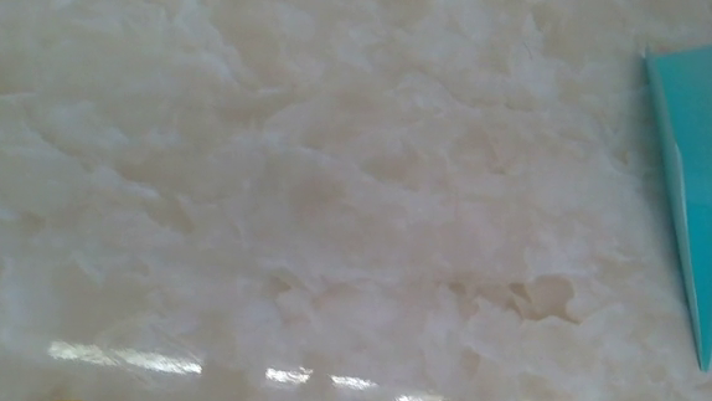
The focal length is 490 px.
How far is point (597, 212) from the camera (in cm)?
29.1
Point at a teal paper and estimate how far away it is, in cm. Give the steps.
Pixel: (694, 83)
Opposite edges: (692, 51), (692, 327)
Apparent size = 327 - 51 = 276 px
Physical size ≈ 16.7 cm
Depth = focal length * physical size / apparent size = 490 * 16.7 / 276 = 29.6 cm
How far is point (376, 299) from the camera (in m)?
0.254
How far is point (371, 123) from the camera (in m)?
0.275
